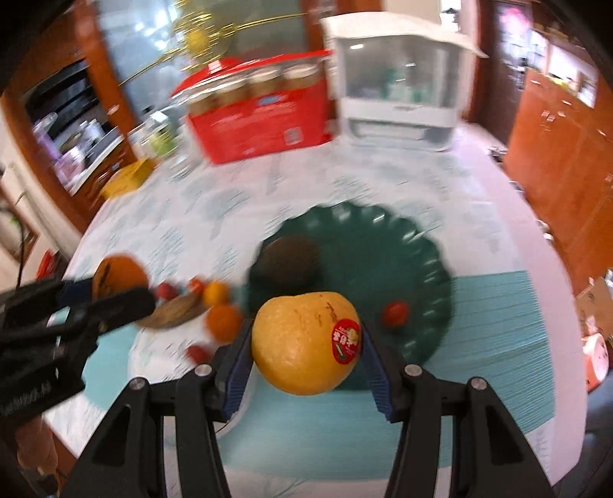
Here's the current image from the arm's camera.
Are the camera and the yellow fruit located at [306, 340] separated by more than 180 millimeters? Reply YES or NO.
NO

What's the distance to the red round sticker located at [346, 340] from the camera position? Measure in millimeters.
92

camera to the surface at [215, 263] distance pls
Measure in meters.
0.325

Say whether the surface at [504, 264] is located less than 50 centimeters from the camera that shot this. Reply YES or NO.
YES

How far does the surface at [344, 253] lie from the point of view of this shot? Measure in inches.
11.6

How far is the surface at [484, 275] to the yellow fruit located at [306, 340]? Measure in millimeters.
292

